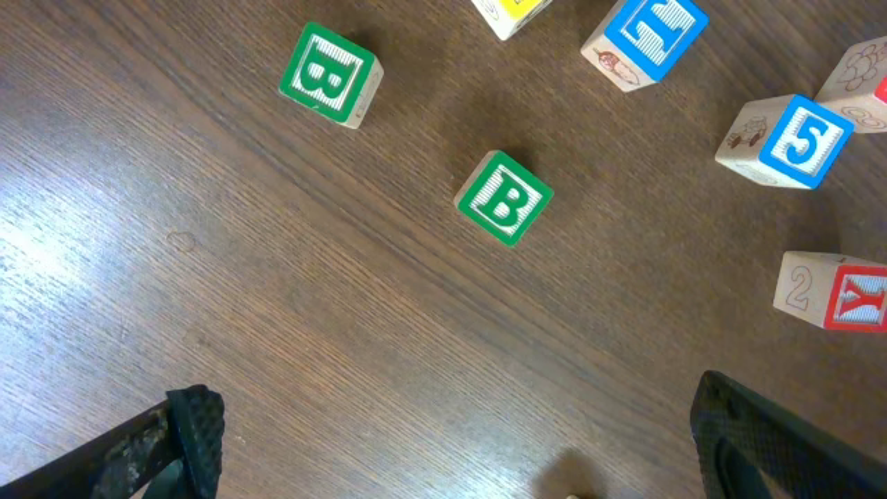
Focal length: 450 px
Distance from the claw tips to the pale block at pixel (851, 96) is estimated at 8.7 in.
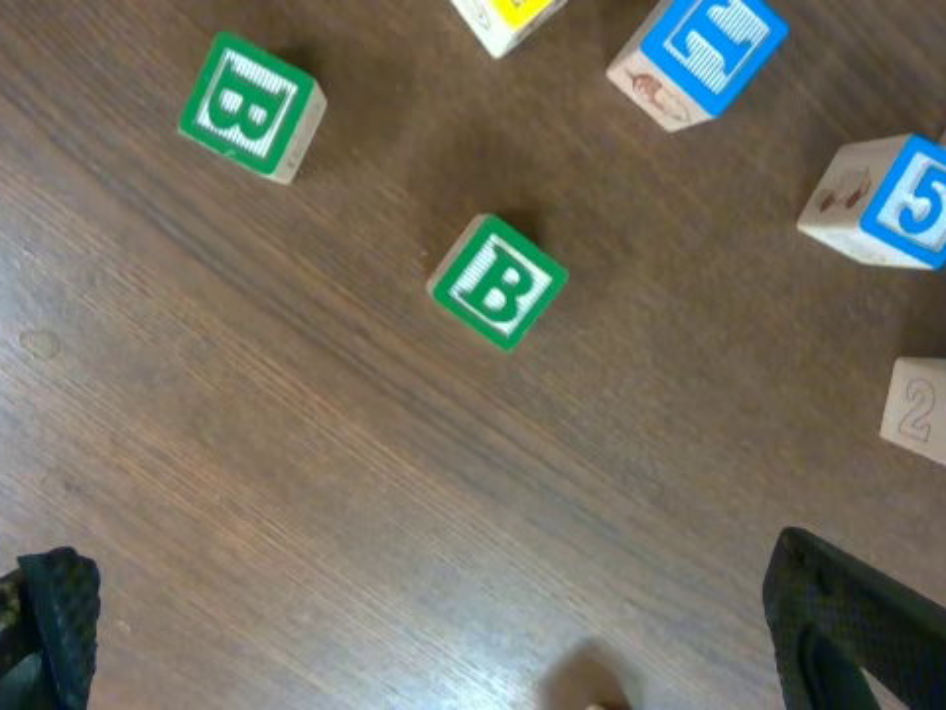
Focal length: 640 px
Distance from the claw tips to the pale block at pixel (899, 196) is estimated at 7.4 in.
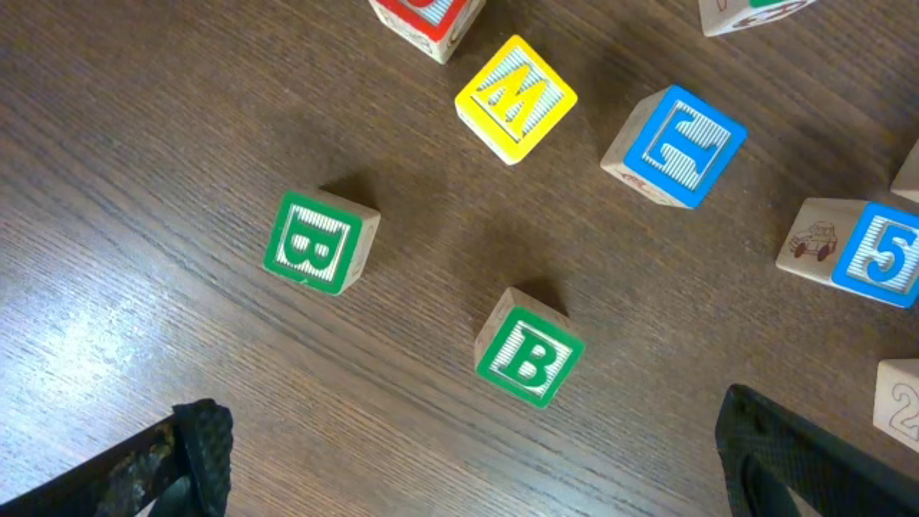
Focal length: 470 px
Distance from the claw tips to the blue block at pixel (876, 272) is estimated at 6.2 in.
